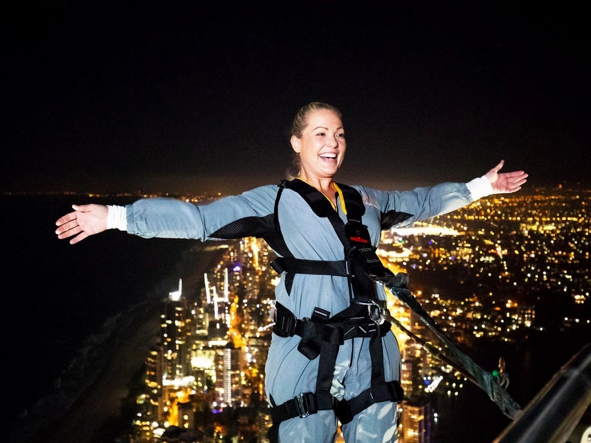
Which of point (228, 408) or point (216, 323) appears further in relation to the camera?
point (216, 323)

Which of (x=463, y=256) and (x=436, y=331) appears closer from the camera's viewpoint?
(x=436, y=331)

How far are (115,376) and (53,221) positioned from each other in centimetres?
5165

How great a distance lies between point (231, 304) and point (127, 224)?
95.5 feet

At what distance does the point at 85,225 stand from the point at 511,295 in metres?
16.2

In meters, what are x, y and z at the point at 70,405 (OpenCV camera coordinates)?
(-8.90, 7.30, 21.97)

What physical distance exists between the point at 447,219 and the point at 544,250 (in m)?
3.09

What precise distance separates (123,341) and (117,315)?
6232mm

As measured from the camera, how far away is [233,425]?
14930 millimetres

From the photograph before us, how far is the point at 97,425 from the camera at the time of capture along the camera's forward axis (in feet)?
63.1

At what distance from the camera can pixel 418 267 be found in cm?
1800

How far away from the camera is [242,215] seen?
1494mm

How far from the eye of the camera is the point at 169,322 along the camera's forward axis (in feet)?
85.4

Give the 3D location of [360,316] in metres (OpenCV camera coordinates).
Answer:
(0.17, 0.25, 1.46)

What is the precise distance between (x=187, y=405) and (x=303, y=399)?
17.2 meters

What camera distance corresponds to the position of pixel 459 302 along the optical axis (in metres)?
15.8

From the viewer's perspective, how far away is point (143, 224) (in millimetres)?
1394

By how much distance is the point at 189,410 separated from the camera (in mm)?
17172

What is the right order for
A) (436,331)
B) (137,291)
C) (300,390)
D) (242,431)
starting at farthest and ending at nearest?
(137,291)
(242,431)
(300,390)
(436,331)

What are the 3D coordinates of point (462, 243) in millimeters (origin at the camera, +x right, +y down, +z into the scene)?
(5708, 759, 18953)

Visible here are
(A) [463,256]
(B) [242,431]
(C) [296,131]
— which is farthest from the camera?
(A) [463,256]

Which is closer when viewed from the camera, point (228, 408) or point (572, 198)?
point (572, 198)

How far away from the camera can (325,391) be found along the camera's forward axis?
1.39 m
